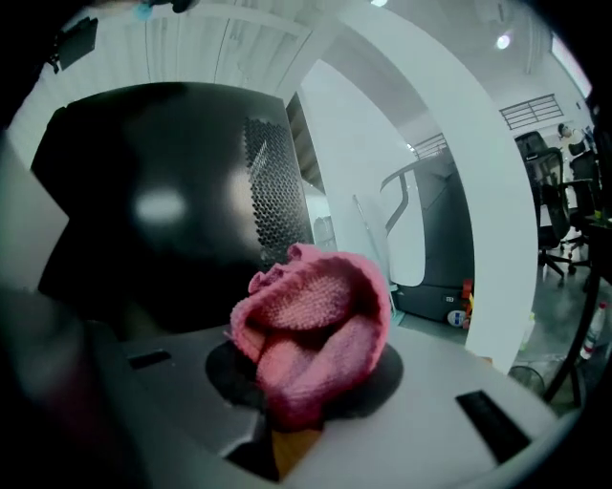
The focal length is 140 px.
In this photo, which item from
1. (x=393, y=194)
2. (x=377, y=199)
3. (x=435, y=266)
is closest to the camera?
(x=435, y=266)

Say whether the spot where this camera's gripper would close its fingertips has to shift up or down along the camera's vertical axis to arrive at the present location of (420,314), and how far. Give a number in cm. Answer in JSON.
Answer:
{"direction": "down", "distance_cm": 45.6}

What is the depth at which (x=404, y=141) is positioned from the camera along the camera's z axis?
2.50 metres

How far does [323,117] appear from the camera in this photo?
3.786ft

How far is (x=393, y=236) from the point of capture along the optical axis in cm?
98.6

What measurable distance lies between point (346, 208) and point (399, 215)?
401 mm

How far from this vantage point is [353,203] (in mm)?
1165

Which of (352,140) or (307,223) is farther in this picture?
(352,140)

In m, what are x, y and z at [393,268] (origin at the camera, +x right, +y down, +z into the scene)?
(0.700, 0.207, 1.014)

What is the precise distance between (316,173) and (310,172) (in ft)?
0.39

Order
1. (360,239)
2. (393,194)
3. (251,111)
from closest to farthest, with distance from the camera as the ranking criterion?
1. (251,111)
2. (393,194)
3. (360,239)

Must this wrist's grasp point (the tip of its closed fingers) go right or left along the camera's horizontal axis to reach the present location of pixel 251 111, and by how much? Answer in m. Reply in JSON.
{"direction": "left", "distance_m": 0.064}

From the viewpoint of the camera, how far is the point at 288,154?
180mm

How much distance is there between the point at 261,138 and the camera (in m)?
0.16

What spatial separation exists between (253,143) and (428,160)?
1010mm

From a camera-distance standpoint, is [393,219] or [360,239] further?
[360,239]

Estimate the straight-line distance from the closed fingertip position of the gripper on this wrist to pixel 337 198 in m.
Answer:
1.09

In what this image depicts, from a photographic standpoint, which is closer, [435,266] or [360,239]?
[435,266]

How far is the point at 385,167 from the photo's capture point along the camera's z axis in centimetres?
164.4

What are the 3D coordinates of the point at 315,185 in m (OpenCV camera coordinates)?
(0.239, -1.184, 2.901)

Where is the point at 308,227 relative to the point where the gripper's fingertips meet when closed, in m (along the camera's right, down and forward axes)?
(0.013, -0.072, 0.081)

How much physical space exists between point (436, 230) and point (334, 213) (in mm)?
725

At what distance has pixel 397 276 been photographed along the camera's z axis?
3.197 ft

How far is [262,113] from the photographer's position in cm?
16.1

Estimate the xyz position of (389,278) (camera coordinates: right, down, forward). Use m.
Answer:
(0.716, 0.301, 1.085)

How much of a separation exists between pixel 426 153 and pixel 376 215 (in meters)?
5.31

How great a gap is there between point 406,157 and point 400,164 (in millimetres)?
775
